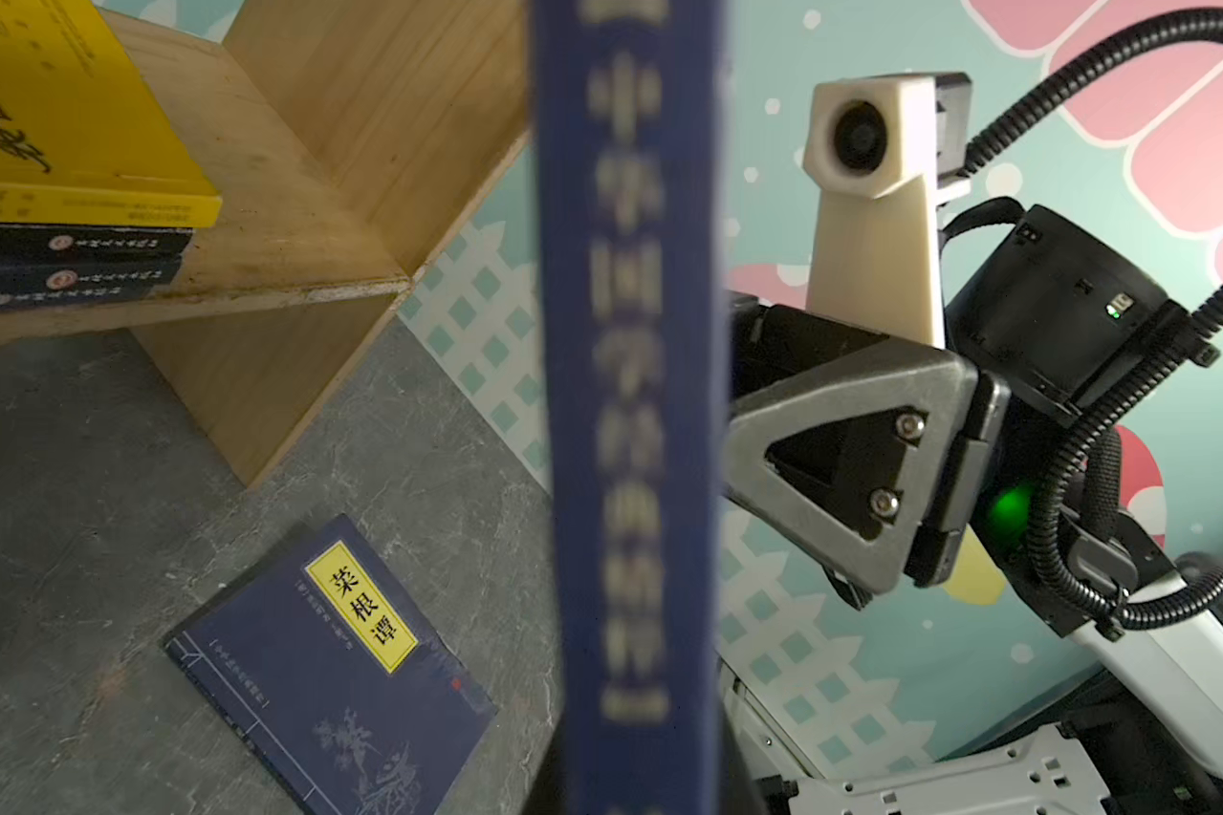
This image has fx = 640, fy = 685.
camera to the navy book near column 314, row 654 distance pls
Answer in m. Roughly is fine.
0.42 meters.
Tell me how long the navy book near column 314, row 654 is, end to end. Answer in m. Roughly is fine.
0.19 meters.
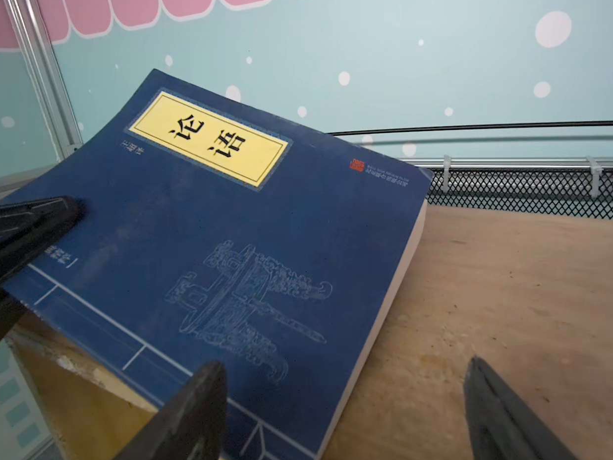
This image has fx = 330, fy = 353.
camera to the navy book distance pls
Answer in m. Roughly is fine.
0.15 meters.
